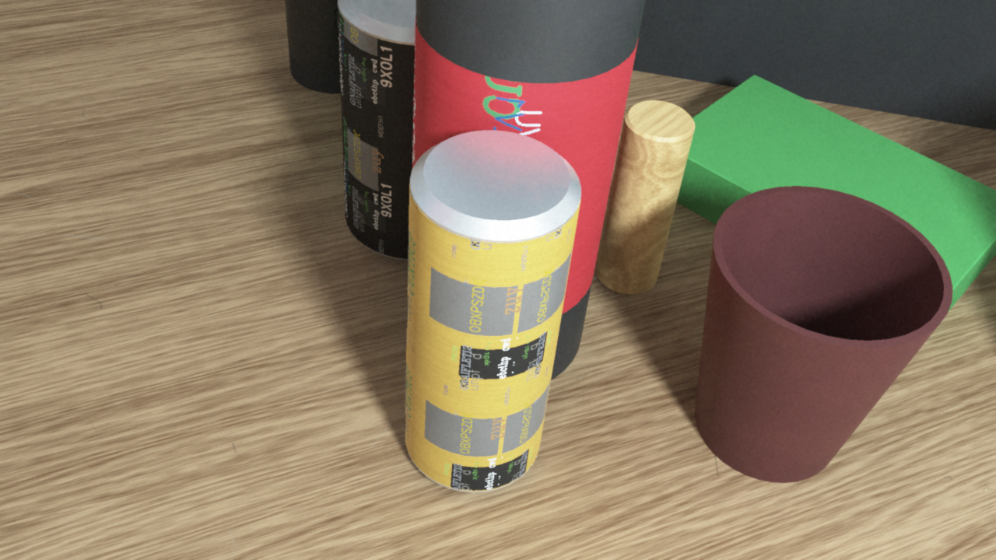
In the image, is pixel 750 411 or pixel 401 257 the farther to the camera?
pixel 401 257

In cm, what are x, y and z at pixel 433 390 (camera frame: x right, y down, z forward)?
(-2.2, 3.8, 35.2)

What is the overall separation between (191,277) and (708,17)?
1.054ft

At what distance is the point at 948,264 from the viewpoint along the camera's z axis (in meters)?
0.462

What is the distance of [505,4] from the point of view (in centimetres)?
30.6

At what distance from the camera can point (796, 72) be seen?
1.959 feet

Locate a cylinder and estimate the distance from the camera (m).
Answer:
(643, 195), 0.433 m

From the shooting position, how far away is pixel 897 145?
52.8 centimetres

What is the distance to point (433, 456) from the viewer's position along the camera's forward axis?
0.377 m

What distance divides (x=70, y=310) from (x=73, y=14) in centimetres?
25.4

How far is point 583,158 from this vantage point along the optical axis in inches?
13.84

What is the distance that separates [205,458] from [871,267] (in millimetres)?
265

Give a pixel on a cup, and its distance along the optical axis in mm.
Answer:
[821, 284], 410 mm

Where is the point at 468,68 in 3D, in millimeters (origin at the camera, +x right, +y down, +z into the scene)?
(-9, -67, 326)

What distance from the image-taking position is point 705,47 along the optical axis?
0.597 meters

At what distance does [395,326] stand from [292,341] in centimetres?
4.5

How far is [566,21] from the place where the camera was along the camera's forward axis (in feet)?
1.015

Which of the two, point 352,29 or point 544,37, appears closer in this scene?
point 544,37

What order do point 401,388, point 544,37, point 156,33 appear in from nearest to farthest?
point 544,37 < point 401,388 < point 156,33
